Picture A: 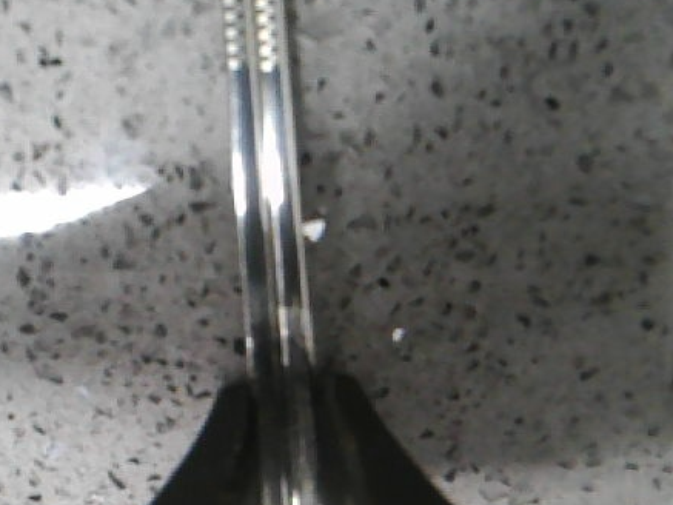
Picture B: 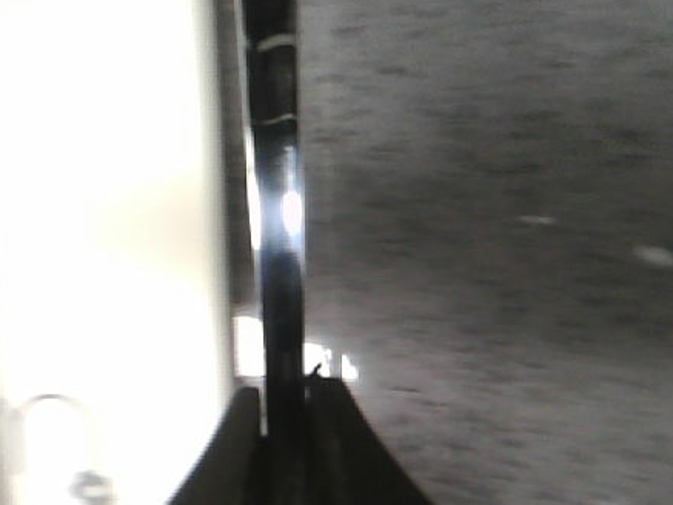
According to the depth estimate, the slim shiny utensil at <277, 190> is 101 mm from the camera.
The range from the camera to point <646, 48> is 192 mm.
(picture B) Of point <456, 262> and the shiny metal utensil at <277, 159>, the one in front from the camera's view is the shiny metal utensil at <277, 159>.
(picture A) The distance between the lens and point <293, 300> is 116 mm.
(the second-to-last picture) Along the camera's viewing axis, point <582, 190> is 114 mm out.
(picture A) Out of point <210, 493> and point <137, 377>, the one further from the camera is point <137, 377>.
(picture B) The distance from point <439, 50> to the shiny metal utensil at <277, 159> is 107 mm.
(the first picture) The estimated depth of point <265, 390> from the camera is 120 mm.
